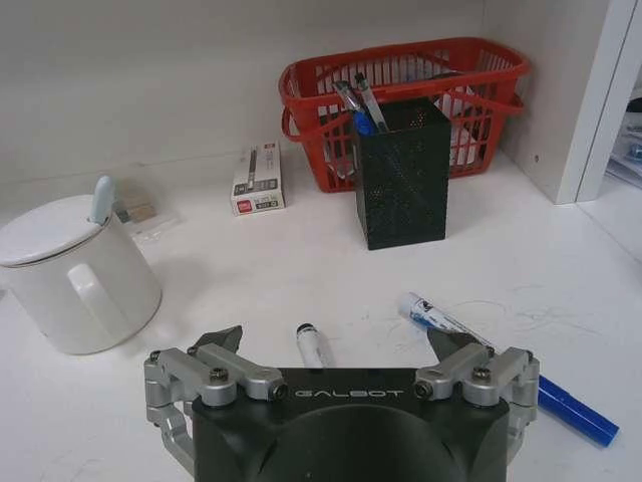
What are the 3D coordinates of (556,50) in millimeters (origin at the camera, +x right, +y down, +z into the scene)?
(213, -171, 344)

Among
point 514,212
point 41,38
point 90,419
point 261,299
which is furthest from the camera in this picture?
point 41,38

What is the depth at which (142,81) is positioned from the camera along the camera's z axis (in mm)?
523

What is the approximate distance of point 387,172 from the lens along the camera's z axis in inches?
12.36

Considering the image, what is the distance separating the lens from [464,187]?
424 millimetres

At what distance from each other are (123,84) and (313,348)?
0.463 m

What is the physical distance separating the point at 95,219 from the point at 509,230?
0.340 meters

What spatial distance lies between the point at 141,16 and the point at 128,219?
0.252 meters

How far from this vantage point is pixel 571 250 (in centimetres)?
32.5

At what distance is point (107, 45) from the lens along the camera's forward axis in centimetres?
49.6

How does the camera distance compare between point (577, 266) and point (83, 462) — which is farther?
point (577, 266)

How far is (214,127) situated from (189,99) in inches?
1.90

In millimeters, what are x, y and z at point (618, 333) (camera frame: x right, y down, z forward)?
(200, 60, 257)

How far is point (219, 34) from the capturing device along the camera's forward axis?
0.492 metres

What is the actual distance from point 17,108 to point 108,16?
0.642 ft

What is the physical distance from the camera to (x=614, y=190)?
382 mm

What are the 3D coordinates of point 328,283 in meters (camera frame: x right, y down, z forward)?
(0.011, 0.034, 0.333)

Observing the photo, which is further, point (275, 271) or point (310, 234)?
point (310, 234)

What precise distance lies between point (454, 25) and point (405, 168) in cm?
30.1

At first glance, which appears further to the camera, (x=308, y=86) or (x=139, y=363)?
(x=308, y=86)

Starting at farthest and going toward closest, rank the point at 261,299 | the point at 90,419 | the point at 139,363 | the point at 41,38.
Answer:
the point at 41,38
the point at 261,299
the point at 139,363
the point at 90,419

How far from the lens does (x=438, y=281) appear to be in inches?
12.46

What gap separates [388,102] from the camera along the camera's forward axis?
358mm
